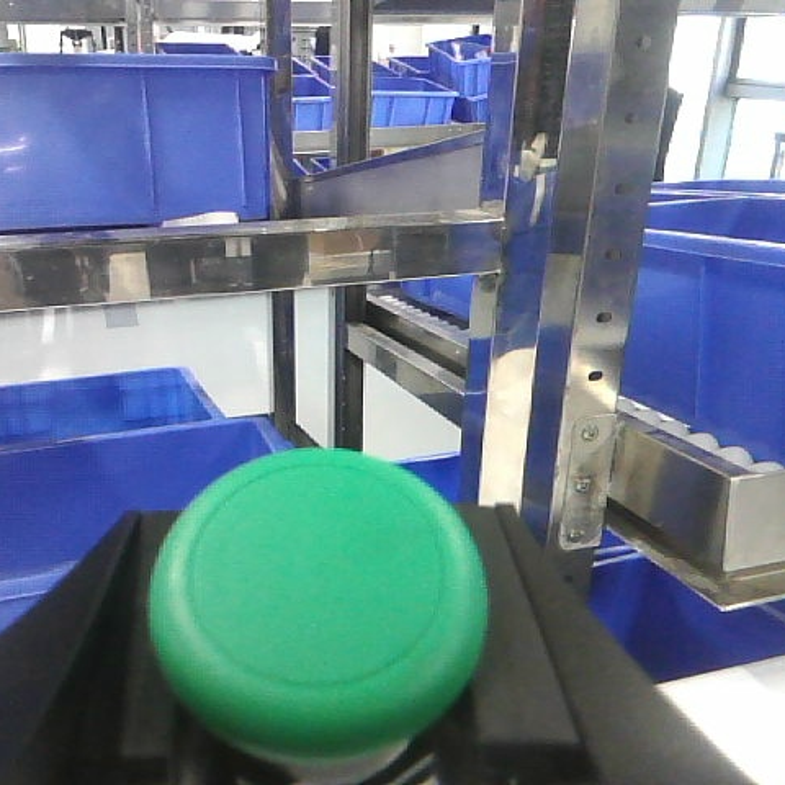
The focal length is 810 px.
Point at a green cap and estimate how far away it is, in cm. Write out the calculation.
Location: (316, 604)
Edge pixels: (149, 605), (486, 605)
Size in the image = 486 - 149 = 337 px
True size ≈ 3.5 cm
Depth = focal length × true size / size in the image = 810 × 3.5 / 337 = 8.4 cm
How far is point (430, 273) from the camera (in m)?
0.545
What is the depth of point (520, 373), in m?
0.589
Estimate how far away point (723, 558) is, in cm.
56.3
